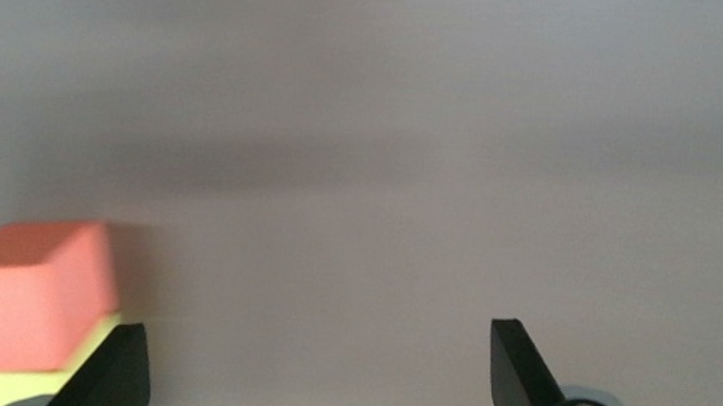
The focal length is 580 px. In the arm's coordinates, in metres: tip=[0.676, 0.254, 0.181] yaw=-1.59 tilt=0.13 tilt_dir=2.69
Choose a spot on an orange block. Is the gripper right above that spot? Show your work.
Orange block: pixel (21, 292)
Where the gripper would land: (353, 148)
Offset right in the picture ≈ -0.173 m
Offset up in the picture ≈ -0.060 m
Picture right, in the arm's axes = (cos(yaw), sin(yaw)) = (cos(-1.59), sin(-1.59)) = (-0.019, -1.000)
Picture up, in the arm's axes = (-sin(yaw), cos(yaw)) = (1.000, -0.019)
Move = offset right · picture right + offset up · picture up = -0.173 · (-0.019, -1.000) + (-0.060) · (1.000, -0.019) = (-0.057, 0.174) m
Goal = tip + move = (0.676, 0.254) + (-0.057, 0.174) = (0.619, 0.428) m
Distance to move = √((-0.057)² + 0.174²) = 0.183 m
Lined up (within 0.02 m)? 0.183 ≥ 0.02, so no
